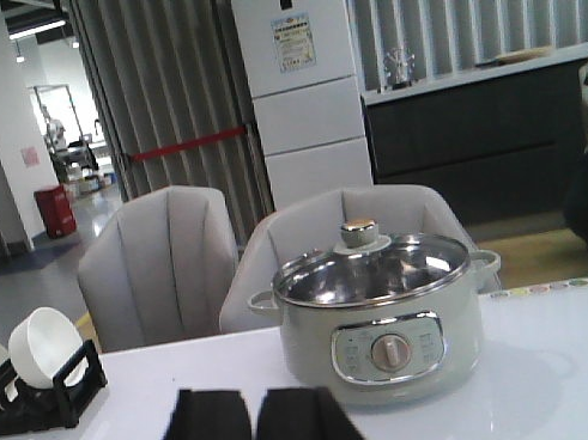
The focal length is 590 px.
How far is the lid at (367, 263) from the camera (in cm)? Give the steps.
Physical span ~ 22.8 cm
Opposite edges: (286, 263), (468, 263)
Span in pixels = 468 - 286 = 182 px
Distance from the camera = focal length * physical span / span in pixels = 590 * 22.8 / 182 = 73.9 cm
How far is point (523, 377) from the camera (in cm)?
68.0
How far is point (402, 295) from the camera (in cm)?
62.0
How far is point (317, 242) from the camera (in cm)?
112.2
